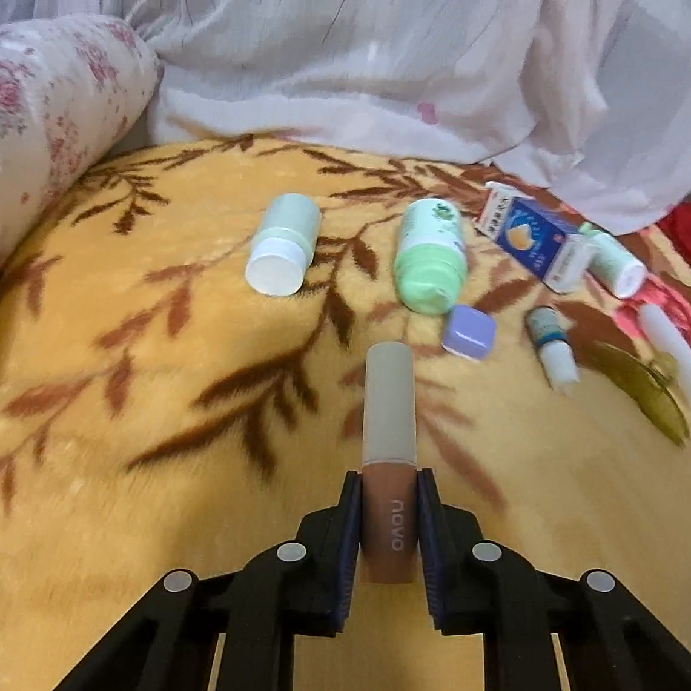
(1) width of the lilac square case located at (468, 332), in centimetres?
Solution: Roughly 3.3 centimetres.
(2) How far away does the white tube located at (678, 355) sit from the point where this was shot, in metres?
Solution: About 0.254 metres.
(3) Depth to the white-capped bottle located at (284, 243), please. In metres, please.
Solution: Somewhere near 0.202 metres.
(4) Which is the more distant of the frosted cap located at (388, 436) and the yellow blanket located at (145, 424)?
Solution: The yellow blanket is further away.
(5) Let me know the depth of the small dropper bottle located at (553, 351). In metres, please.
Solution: 0.232 metres, roughly.
